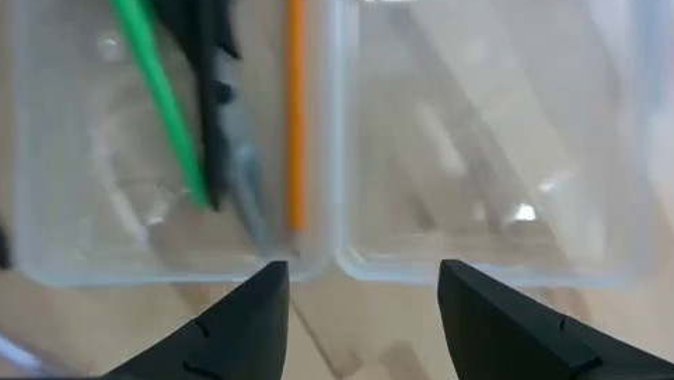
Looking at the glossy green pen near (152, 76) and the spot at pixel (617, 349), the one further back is the glossy green pen near (152, 76).
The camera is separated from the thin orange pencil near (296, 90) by 228 mm.
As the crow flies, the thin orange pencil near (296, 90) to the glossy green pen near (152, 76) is 67 mm.
